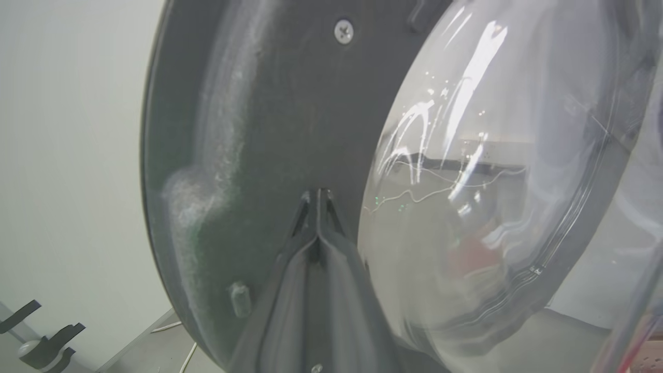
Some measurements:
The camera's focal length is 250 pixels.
Depth reading at the point at x=130, y=340? (Unit: m) Roughly is fine. 0.69 m
